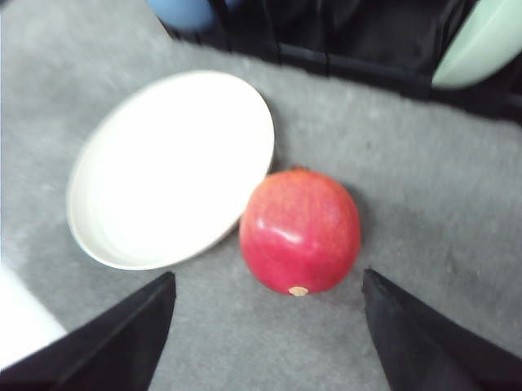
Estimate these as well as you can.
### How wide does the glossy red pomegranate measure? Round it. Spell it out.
seven centimetres

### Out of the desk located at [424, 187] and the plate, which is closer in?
the desk

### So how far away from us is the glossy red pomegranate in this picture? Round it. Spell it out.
twenty-one centimetres

